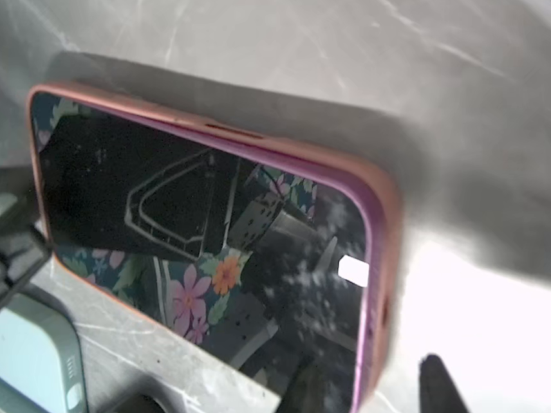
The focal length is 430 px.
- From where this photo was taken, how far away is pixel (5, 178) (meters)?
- 0.195 meters.
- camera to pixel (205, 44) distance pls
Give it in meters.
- 0.137 meters or so.
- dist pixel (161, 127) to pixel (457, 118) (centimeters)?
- About 9.0 centimeters apart.
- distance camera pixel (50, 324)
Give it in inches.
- Depth: 9.5 inches.
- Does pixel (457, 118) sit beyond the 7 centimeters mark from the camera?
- yes
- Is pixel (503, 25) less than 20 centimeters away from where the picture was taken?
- yes
